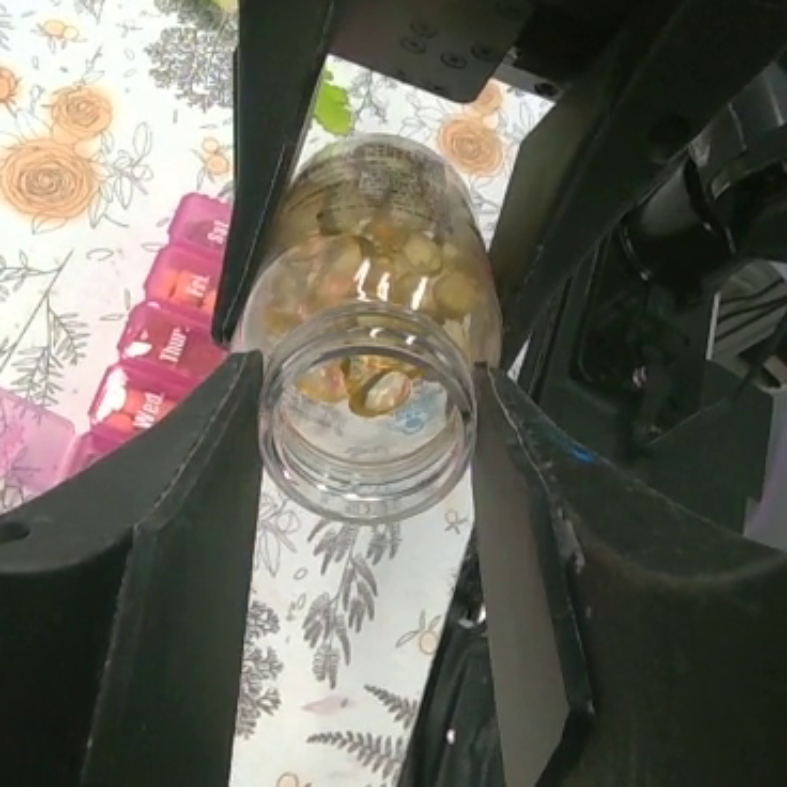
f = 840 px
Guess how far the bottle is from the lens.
about 5.6 inches
